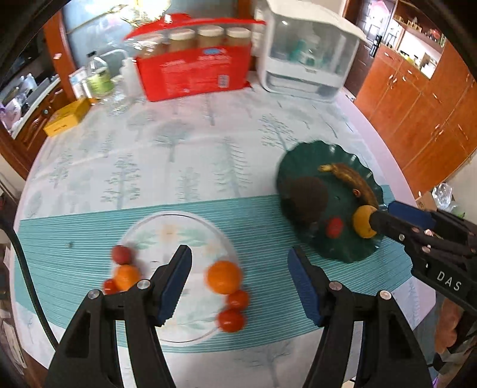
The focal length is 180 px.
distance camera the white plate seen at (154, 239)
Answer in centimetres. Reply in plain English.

In this image, the depth of the white plate seen at (154, 239) is roughly 25 cm.

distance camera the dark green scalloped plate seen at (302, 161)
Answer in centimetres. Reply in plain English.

In this image, the depth of the dark green scalloped plate seen at (302, 161) is roughly 32 cm.

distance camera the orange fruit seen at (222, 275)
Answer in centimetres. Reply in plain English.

In this image, the depth of the orange fruit seen at (222, 275) is roughly 20 cm.

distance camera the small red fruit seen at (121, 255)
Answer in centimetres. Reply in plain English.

In this image, the depth of the small red fruit seen at (121, 255) is roughly 21 cm.

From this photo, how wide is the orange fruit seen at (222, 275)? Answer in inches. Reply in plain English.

Width-wise, the orange fruit seen at (222, 275) comes in at 2 in.

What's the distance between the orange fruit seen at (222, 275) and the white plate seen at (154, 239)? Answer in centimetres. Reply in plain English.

Straight-line distance, the orange fruit seen at (222, 275) to the white plate seen at (154, 239): 12 cm.

